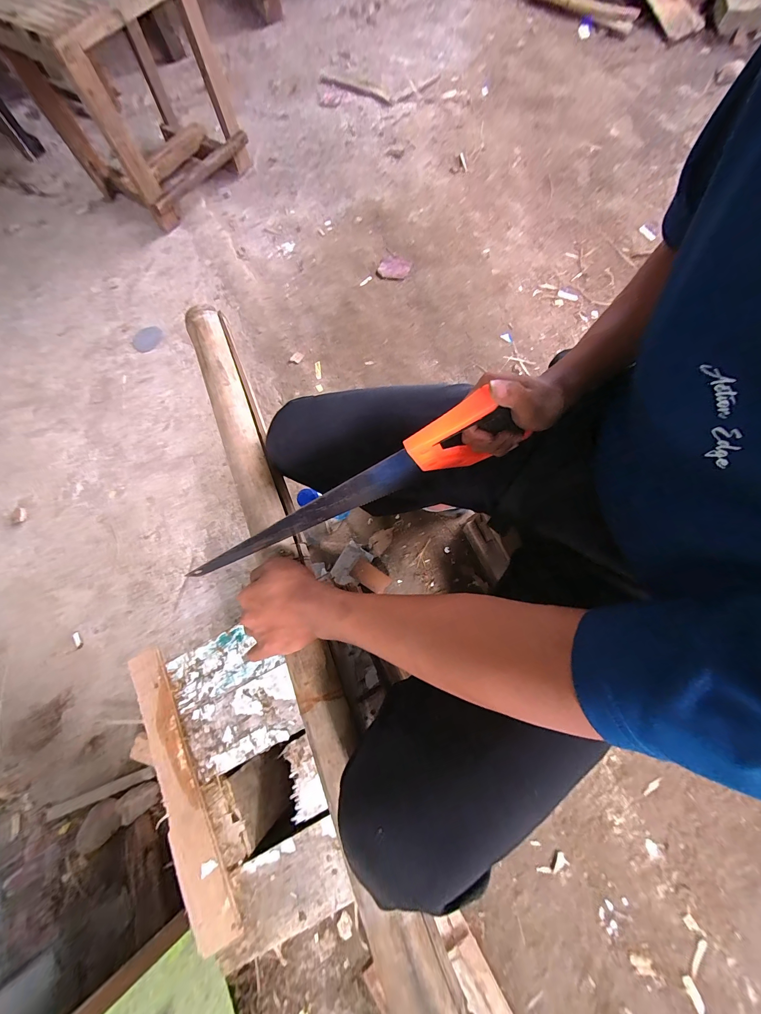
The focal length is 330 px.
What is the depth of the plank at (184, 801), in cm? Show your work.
Endpoints: (136, 657), (224, 950)
Real span ≈ 37.4 cm
Span in the image = √((224 − 136)² + (950 − 657)²) = 306 px
Depth = focal length × real span ÷ span in the image = 330 × 37.4 ÷ 306 = 40.3 cm
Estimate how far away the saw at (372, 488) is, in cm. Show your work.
Endpoints: (188, 576), (488, 385)
Real span ≈ 42.0 cm
Span in the image = √((488 − 188)² + (576 − 385)²) = 356 px
Depth = focal length × real span ÷ span in the image = 330 × 42.0 ÷ 356 = 38.9 cm
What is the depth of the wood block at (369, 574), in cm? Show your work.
Endpoints: (354, 567), (387, 588)
Real span ≈ 9.2 cm
Span in the image = √((387 − 354)² + (588 − 567)²) = 39 px
Depth = focal length × real span ÷ span in the image = 330 × 9.2 ÷ 39 = 77.8 cm
